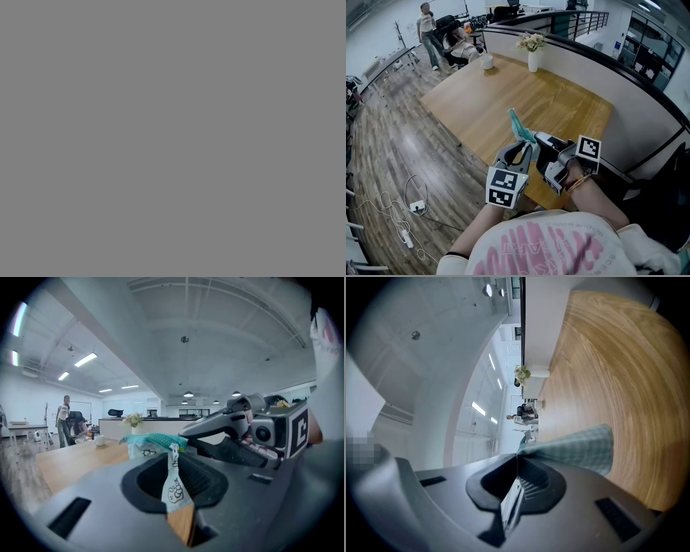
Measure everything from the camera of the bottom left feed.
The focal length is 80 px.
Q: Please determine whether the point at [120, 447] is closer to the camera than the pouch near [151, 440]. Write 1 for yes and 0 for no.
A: 0
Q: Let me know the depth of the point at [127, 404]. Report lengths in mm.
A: 4985 millimeters
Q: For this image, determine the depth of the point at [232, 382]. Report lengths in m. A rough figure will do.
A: 4.50 meters
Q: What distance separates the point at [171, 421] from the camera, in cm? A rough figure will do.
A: 80 centimeters
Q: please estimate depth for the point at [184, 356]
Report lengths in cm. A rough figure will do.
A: 283 centimeters
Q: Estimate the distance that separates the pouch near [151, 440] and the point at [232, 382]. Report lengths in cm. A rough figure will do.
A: 632 centimeters
